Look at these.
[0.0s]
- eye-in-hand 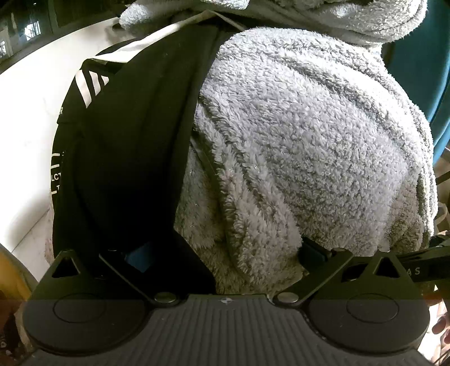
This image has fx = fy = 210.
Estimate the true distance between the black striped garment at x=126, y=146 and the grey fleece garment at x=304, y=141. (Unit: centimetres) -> 10.7 cm.
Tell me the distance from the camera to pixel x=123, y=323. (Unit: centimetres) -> 4.3 cm.
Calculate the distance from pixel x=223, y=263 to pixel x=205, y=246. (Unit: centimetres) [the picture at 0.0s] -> 1.4 cm.
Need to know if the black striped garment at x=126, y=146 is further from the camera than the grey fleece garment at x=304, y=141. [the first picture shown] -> Yes.
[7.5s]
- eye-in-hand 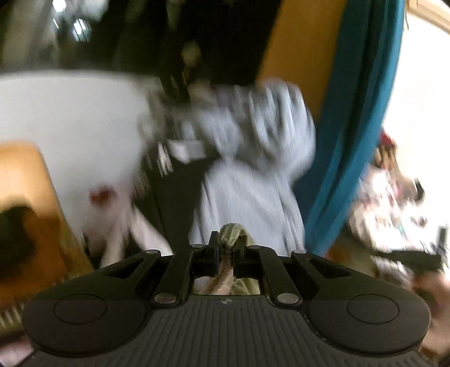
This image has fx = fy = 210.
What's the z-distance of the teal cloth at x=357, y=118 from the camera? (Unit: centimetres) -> 43.8 cm.
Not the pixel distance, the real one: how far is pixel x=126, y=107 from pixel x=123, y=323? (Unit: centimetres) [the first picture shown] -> 14.0 cm.
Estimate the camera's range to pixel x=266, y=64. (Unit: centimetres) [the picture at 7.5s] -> 66.0 cm.
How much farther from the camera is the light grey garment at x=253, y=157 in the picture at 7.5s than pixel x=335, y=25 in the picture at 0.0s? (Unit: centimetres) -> 40.3 cm.
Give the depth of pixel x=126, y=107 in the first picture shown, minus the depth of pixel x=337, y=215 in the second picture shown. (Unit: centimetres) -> -45.6 cm.
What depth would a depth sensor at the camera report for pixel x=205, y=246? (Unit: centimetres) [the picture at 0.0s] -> 11.0 cm.
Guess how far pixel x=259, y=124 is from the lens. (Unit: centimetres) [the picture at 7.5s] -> 46.1 cm.
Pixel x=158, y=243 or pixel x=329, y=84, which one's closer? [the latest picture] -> Pixel x=158, y=243.
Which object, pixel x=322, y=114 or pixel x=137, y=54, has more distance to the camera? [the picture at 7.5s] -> Pixel x=137, y=54.
